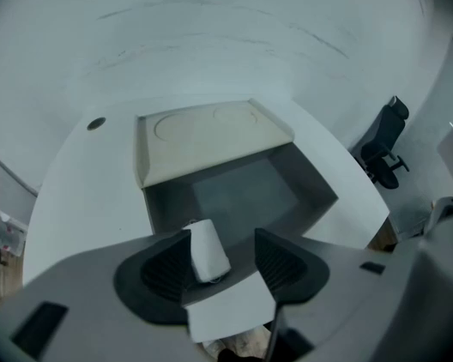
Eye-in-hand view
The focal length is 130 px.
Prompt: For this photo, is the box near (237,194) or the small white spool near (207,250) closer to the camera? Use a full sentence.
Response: Of the two, the box near (237,194) and the small white spool near (207,250), the one nearest the camera is the small white spool.

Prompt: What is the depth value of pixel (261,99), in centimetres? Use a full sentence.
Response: Pixel (261,99) lies at roughly 42.8 cm from the camera.

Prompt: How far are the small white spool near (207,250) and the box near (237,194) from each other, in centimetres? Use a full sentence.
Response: distance from the small white spool near (207,250) to the box near (237,194) is roughly 10.0 cm

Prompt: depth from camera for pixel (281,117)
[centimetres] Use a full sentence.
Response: Pixel (281,117) has a depth from the camera of 37.3 cm.

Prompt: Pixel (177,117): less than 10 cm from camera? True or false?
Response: False.

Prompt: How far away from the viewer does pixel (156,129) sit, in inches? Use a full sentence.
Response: Measured from the camera, pixel (156,129) is 6.7 in away.

